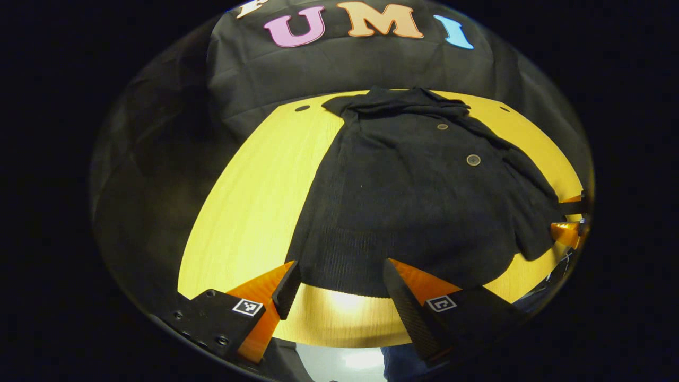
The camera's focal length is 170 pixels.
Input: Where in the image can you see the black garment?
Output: [413, 202]
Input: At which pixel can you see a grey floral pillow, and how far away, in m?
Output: Not in the image
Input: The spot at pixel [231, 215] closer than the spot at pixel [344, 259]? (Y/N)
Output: N
